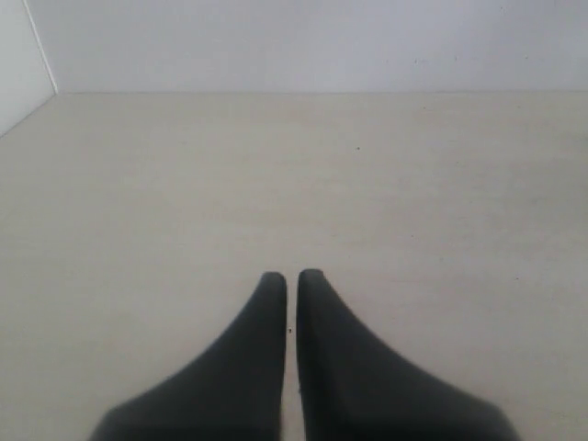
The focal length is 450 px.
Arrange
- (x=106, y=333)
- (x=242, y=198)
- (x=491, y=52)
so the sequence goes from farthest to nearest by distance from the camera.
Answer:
(x=491, y=52) > (x=242, y=198) > (x=106, y=333)

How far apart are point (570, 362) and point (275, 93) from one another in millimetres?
480

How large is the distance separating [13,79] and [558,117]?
693 millimetres

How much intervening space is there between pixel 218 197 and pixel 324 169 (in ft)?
0.383

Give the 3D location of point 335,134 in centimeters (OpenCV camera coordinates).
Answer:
(5.2, -7.9, 54.4)

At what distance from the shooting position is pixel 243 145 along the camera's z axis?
52.6cm

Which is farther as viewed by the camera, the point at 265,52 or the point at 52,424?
the point at 265,52

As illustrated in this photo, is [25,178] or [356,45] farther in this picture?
[356,45]

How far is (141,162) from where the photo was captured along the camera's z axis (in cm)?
50.2

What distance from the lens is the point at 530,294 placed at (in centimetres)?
33.6

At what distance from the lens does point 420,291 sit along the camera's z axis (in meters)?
0.337

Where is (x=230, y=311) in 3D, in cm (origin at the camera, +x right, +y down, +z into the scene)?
(-4.5, 8.0, 32.4)

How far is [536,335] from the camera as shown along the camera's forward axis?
305 millimetres

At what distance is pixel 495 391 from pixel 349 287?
115 millimetres

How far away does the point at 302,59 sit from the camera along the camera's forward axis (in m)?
0.610

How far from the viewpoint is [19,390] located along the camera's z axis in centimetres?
28.0

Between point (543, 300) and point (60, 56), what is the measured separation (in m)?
0.656

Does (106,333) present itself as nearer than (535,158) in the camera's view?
Yes

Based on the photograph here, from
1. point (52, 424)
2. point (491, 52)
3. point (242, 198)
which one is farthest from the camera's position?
point (491, 52)

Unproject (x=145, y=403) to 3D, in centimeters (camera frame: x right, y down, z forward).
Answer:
(-2.0, 2.7, 6.1)

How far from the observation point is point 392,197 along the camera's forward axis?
0.434 meters

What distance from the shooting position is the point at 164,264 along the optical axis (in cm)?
36.7

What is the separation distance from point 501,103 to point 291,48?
287 mm
